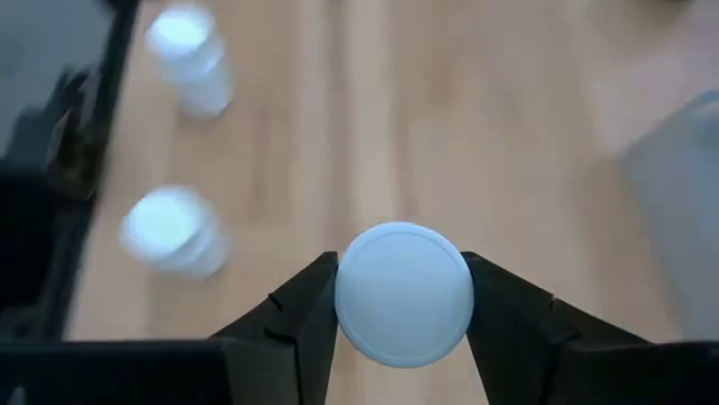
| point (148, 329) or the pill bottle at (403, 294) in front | the pill bottle at (403, 294) |
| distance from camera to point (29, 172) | 21 cm |
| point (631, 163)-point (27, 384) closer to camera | point (27, 384) |
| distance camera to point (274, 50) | 32 cm |
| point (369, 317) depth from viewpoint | 9 cm |
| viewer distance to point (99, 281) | 24 cm |
